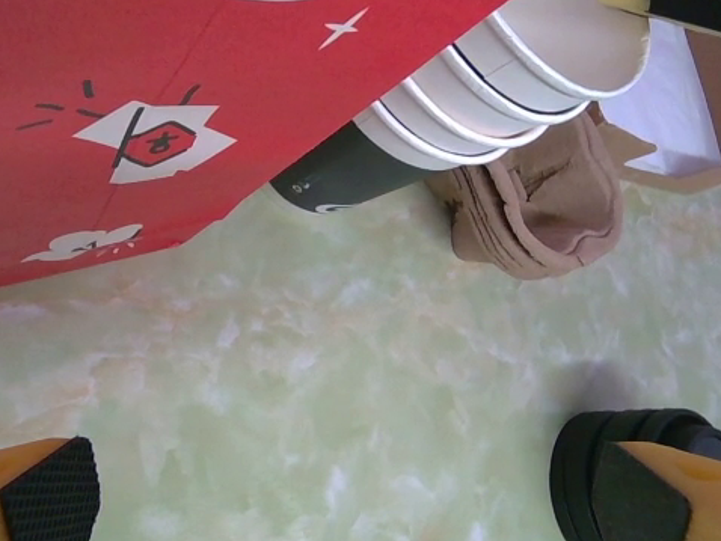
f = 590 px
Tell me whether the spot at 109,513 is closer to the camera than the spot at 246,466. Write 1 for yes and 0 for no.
1
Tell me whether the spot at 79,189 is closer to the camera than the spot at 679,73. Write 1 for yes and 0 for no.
1
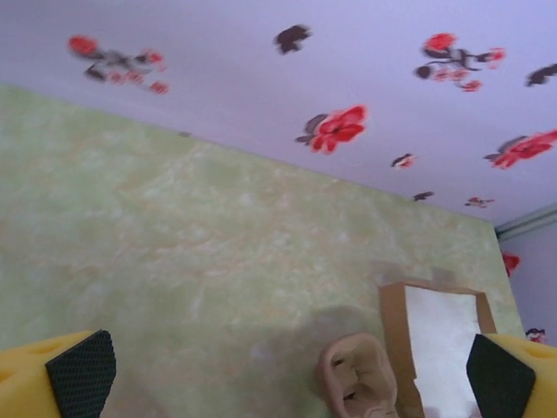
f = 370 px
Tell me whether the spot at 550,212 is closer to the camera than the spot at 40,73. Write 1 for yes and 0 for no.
0
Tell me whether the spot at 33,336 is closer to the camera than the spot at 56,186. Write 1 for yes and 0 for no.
1
